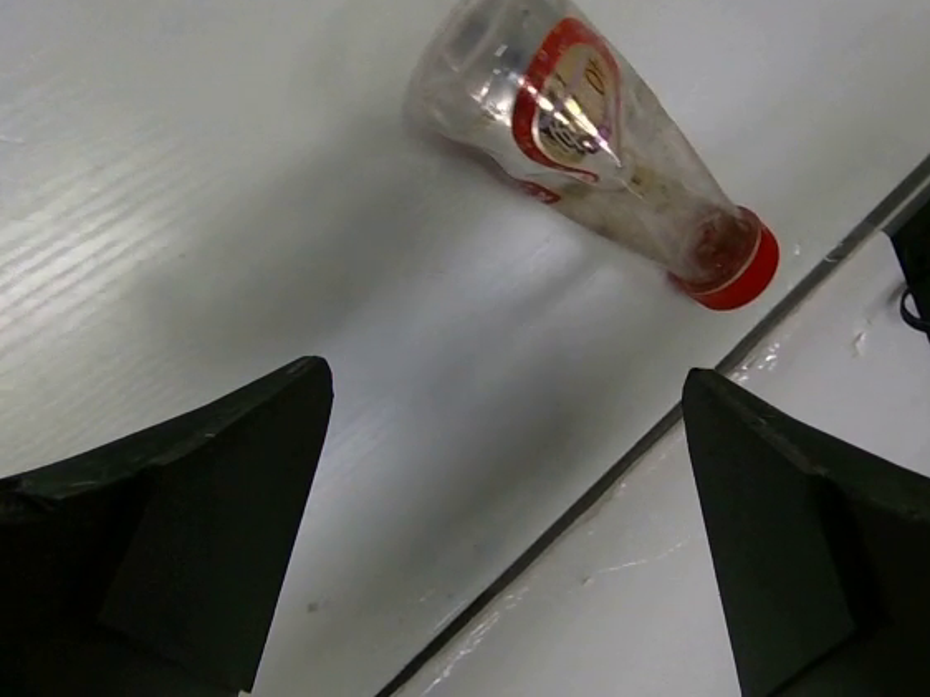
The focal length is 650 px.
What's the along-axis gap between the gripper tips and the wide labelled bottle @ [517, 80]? 3.0 in.
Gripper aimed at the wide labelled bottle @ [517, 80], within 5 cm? Yes.
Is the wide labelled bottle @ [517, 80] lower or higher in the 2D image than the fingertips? Higher.
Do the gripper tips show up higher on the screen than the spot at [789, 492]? Yes.
